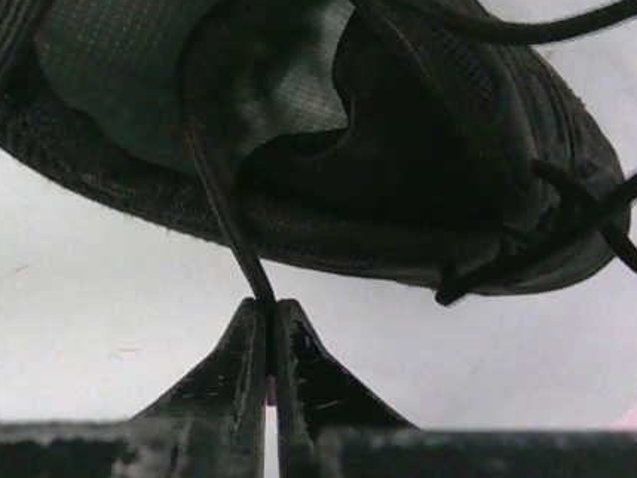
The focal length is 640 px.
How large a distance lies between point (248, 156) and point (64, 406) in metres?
0.162

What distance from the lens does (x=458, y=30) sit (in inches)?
4.74

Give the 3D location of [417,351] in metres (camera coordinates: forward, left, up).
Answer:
(0.359, -0.054, -0.062)

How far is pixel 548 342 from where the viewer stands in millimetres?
423

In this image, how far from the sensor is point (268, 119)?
0.160m

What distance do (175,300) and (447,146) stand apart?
0.507ft

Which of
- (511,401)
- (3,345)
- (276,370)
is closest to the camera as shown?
(276,370)

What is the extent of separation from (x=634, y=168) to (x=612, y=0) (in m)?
0.110

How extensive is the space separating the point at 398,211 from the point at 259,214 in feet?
0.104

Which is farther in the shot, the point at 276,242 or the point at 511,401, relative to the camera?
the point at 511,401

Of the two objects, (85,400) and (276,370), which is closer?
(276,370)

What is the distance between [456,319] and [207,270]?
0.162 meters

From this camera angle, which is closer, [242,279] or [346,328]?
[242,279]

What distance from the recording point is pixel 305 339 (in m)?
0.114

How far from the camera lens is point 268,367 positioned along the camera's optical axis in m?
0.109

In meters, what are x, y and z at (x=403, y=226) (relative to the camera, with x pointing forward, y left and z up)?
(0.141, -0.018, 0.003)

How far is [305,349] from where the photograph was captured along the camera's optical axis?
0.108m

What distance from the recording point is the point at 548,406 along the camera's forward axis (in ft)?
1.591

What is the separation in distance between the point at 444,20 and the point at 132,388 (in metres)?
0.216

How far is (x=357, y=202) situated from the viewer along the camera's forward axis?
0.478ft

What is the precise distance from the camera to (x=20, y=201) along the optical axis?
0.653 feet

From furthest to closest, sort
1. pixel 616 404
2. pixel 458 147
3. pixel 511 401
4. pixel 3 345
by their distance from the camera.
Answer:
pixel 616 404 → pixel 511 401 → pixel 3 345 → pixel 458 147

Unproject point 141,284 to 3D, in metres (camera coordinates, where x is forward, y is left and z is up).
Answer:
(0.242, 0.068, -0.017)
